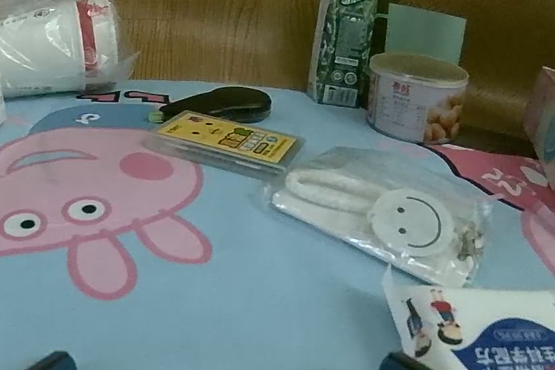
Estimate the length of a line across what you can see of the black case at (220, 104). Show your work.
Actual size ≈ 7.9 cm
Edges: (166, 103), (271, 105)
Size in the image = √((271 - 166)² + (105 - 103)²) = 105 px
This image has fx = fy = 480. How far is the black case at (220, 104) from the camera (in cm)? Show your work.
Distance from the camera = focal length · actual size / size in the image = 480 · 7.9 / 105 = 36.1 cm
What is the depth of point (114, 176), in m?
0.255
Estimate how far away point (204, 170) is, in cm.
27.4
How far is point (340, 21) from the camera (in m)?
0.397
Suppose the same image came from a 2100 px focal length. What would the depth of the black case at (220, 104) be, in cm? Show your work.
Distance from the camera = focal length · actual size / size in the image = 2100 · 7.9 / 105 = 158.0 cm
